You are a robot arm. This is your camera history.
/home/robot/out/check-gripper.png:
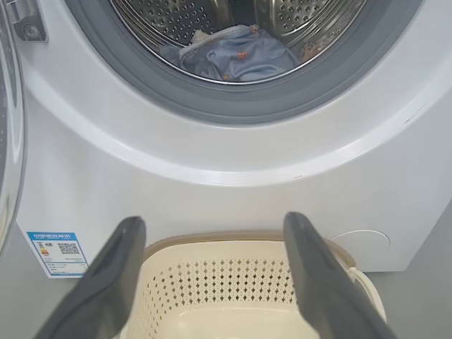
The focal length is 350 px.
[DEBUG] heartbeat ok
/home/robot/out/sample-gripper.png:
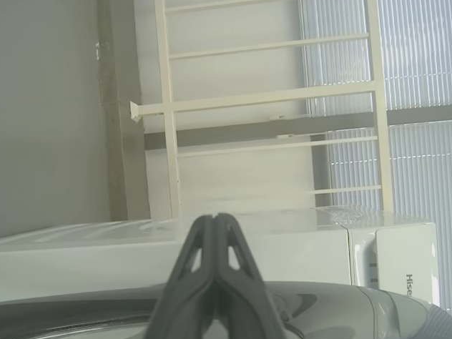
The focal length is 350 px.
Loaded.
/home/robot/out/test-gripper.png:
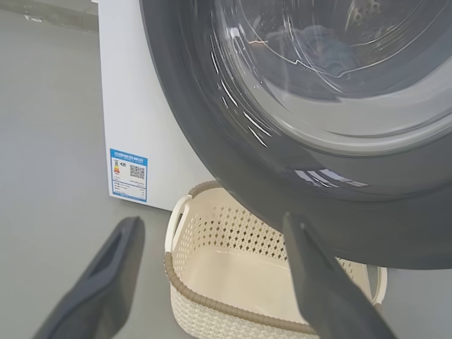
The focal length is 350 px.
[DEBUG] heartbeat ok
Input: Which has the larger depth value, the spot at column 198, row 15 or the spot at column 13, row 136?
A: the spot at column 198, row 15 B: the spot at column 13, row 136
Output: B
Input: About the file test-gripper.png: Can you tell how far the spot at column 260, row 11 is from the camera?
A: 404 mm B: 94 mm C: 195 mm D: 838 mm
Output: A
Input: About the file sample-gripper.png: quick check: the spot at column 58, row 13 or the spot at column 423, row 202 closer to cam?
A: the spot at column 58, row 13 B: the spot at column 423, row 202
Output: A
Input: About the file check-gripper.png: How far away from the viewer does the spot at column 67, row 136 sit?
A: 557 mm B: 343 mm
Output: B
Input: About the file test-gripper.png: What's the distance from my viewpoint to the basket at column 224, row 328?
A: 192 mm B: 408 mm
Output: B
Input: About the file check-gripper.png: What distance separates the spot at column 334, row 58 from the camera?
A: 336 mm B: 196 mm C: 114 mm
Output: A
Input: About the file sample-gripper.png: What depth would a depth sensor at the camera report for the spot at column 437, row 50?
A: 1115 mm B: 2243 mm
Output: A
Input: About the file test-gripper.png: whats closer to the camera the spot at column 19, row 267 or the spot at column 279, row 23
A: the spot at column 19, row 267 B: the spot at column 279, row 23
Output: B
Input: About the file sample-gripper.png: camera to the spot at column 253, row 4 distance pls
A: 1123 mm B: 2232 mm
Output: A
